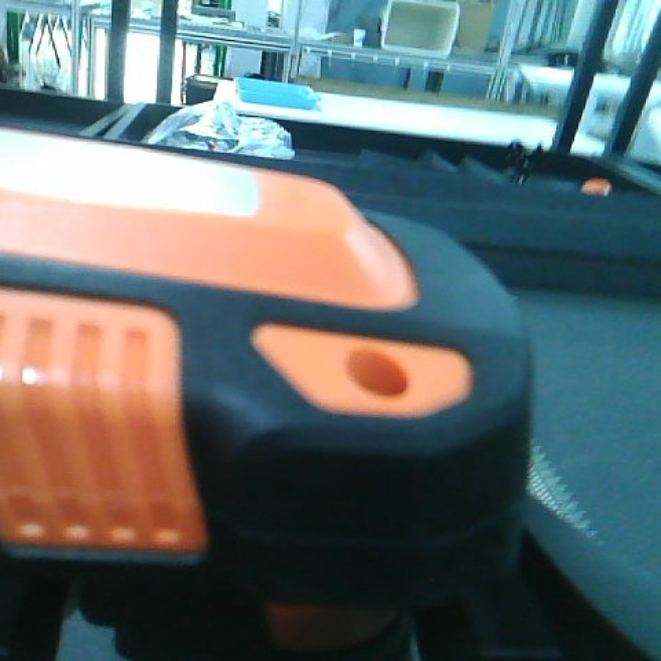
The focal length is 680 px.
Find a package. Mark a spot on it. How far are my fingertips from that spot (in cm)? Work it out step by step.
Where the fingertips would meet: at (235, 480), depth ≈ 12.0 cm
Package: at (205, 127), depth ≈ 140.4 cm
Forward = object depth − fingertip depth = 140.4 − 12.0 = 128.4 cm
Right of the fingertips ≈ -6.0 cm
Down from the fingertips ≈ -41.1 cm
Total distance = √(forward² + right² + down²) = √(128.4² + (-6.0)² + (-41.1)²) = 135.0 cm
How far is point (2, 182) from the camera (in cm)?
7.9
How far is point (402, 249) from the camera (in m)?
0.080
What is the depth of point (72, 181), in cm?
8.4
